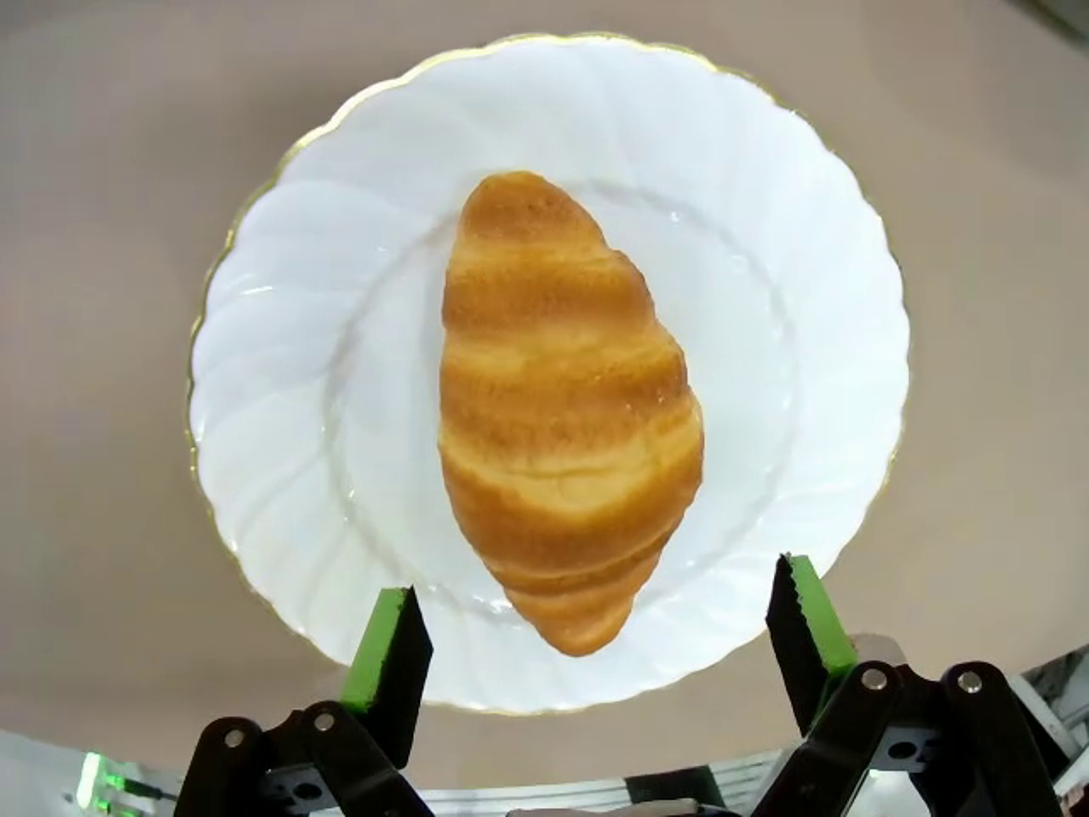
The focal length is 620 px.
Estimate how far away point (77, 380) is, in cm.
15.4
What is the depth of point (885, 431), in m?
0.190
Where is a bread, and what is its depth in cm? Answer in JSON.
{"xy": [569, 416], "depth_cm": 13.3}
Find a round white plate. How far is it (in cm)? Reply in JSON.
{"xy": [288, 324], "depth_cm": 14.8}
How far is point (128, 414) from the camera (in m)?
0.162
